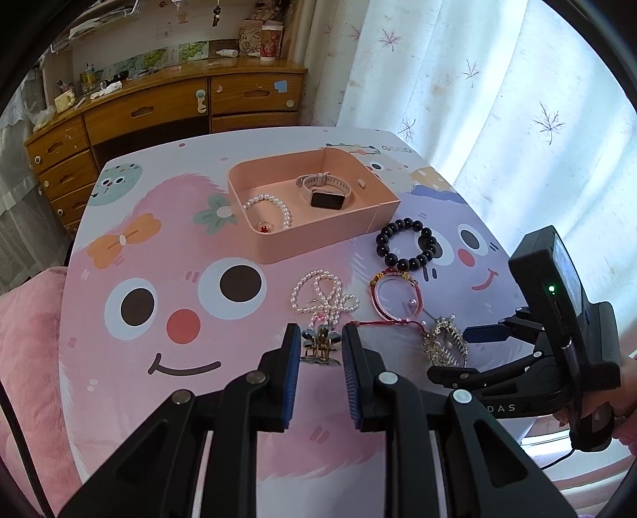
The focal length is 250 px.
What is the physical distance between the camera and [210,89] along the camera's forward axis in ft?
1.977

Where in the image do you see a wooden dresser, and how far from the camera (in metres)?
[159,112], 0.579 metres

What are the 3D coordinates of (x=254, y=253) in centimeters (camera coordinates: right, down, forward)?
(-6.2, -1.7, 24.0)

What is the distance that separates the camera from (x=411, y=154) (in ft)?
1.578

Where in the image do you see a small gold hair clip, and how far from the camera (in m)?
[321,345], 0.209 m

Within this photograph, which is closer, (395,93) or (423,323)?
(423,323)

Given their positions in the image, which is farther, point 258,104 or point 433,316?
point 258,104

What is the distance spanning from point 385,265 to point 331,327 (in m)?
0.105

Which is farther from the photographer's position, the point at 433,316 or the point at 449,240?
the point at 449,240

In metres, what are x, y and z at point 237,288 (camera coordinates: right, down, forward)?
(-0.077, 0.017, 0.228)

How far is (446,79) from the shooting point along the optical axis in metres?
0.323

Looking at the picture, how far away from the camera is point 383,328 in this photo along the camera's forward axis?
23.0 centimetres

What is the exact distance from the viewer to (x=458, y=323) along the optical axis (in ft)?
0.813

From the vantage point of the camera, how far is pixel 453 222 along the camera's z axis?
0.357 m

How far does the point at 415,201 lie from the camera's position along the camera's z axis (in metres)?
0.366

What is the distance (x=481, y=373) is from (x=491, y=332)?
0.082 metres

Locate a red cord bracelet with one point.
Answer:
(396, 297)

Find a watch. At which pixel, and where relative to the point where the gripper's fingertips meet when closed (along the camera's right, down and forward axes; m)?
(325,191), offset (0.010, -0.131, 0.161)

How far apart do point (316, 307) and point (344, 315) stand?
0.095ft

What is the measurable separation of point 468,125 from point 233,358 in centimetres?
53.8

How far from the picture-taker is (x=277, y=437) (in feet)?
0.521

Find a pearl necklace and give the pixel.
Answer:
[323,297]

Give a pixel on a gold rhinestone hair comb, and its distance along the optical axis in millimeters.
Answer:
[444, 347], 224 millimeters
